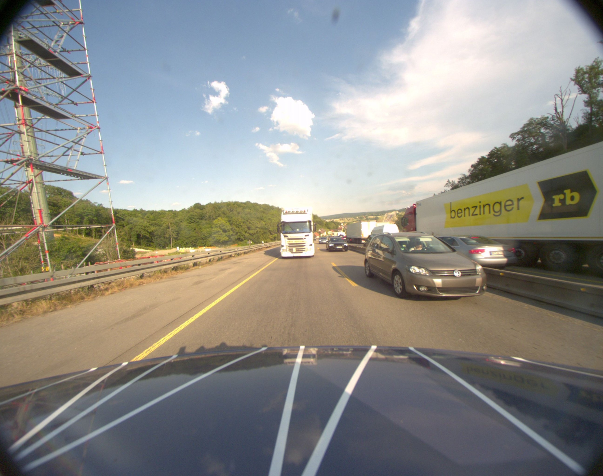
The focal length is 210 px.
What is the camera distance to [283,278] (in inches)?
344

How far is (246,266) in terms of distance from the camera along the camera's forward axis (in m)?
12.9

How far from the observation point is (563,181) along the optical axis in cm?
688

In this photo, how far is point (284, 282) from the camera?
783 cm

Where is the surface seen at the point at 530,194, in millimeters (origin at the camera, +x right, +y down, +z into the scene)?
(8610, -1744, 8013)

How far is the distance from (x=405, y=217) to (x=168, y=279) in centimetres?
1773

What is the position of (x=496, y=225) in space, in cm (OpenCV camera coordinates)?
(869, -67, 949)

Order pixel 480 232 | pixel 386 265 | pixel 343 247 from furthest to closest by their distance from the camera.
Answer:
pixel 343 247
pixel 480 232
pixel 386 265

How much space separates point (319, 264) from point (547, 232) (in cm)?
947

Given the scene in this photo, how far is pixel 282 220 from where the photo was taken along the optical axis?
15175 mm

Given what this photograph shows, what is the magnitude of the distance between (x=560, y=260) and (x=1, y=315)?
15.5m

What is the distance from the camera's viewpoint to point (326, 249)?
24946 millimetres

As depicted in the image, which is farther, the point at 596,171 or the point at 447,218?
the point at 447,218

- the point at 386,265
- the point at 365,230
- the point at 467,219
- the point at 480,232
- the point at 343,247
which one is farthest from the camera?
the point at 365,230

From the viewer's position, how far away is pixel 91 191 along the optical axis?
8.84 meters

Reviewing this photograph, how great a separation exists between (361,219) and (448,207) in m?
22.7

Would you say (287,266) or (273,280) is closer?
(273,280)

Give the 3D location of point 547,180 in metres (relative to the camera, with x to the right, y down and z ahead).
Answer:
(8.60, -2.09, 7.43)

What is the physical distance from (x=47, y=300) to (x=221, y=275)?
17.9 feet

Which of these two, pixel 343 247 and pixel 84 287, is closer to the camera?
pixel 84 287

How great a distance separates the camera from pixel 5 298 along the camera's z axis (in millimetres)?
4304

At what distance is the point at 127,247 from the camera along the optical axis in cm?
5863

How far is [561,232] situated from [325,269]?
8.42m
